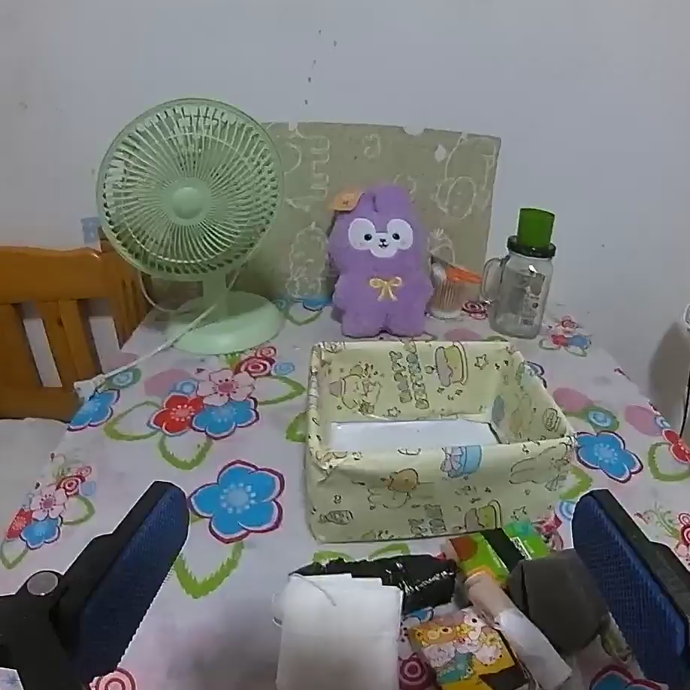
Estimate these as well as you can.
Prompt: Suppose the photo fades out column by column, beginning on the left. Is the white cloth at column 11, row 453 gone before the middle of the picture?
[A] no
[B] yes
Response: B

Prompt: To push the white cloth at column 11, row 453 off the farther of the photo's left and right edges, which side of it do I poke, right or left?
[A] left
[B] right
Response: A

